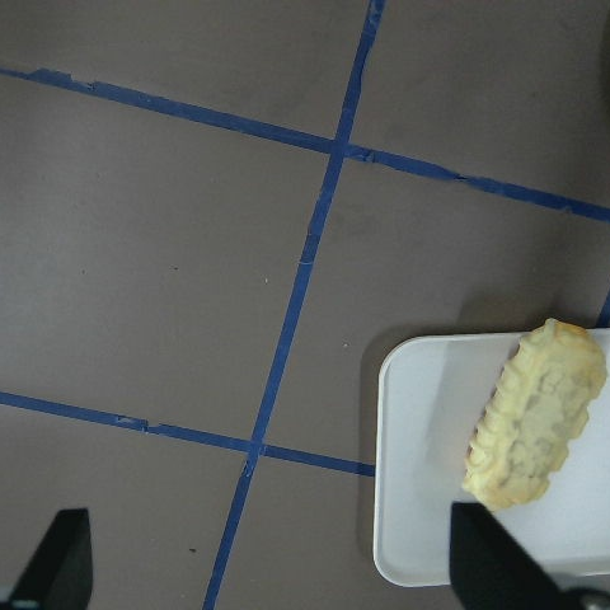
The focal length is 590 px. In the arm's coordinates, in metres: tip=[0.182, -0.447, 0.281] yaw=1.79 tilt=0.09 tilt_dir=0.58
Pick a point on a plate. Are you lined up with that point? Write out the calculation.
Plate: pixel (436, 381)
Going straight down, the gripper lands at: (225, 306)
Gap right in the image ≈ 0.162 m
Gap up in the image ≈ -0.065 m
Image right, in the arm's axes = (cos(yaw), sin(yaw)) = (cos(1.79), sin(1.79)) = (-0.217, 0.976)
Image up, in the arm's axes = (-sin(yaw), cos(yaw)) = (-0.976, -0.217)
Move = gap right * image right + gap up * image up = 0.162 * (-0.217, 0.976) + (-0.065) * (-0.976, -0.217) = (0.028, 0.172) m
New position = tip + move = (0.182, -0.447) + (0.028, 0.172) = (0.210, -0.275) m
Length of the move = sqrt(0.028^2 + 0.172^2) = 0.174 m
Lined up (within 0.02 m)? 0.174 >= 0.02, so no
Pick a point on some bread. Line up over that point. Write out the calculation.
Bread: pixel (548, 384)
Going straight down, the gripper lands at: (225, 306)
Gap right in the image ≈ 0.227 m
Gap up in the image ≈ -0.056 m
Image right, in the arm's axes = (cos(yaw), sin(yaw)) = (cos(1.79), sin(1.79)) = (-0.217, 0.976)
Image up, in the arm's axes = (-sin(yaw), cos(yaw)) = (-0.976, -0.217)
Move = gap right * image right + gap up * image up = 0.227 * (-0.217, 0.976) + (-0.056) * (-0.976, -0.217) = (0.005, 0.234) m
New position = tip + move = (0.182, -0.447) + (0.005, 0.234) = (0.187, -0.213) m
Length of the move = sqrt(0.005^2 + 0.234^2) = 0.234 m
Lined up to begin with (within 0.02 m)? 0.234 >= 0.02, so no
